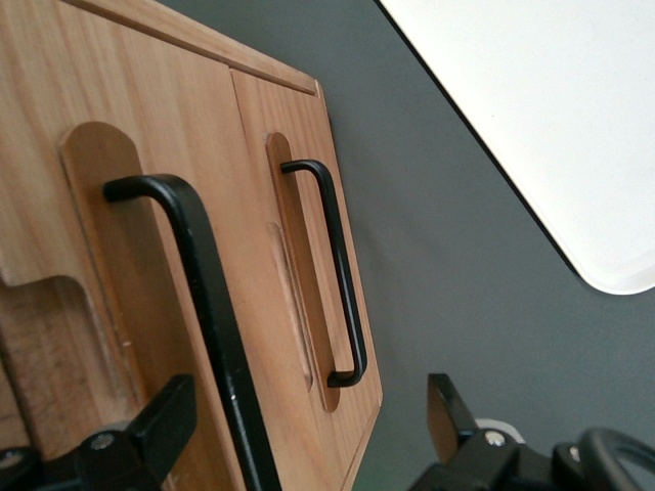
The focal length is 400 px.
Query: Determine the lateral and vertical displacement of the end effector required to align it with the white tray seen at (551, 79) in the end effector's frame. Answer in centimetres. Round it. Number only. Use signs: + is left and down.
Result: (-18, -17)
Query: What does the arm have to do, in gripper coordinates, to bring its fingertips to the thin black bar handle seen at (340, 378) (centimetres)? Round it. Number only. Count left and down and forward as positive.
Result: (-1, 6, 13)
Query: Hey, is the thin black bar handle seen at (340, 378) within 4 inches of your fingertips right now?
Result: nope
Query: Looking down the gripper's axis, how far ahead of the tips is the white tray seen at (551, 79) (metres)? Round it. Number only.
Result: 0.18
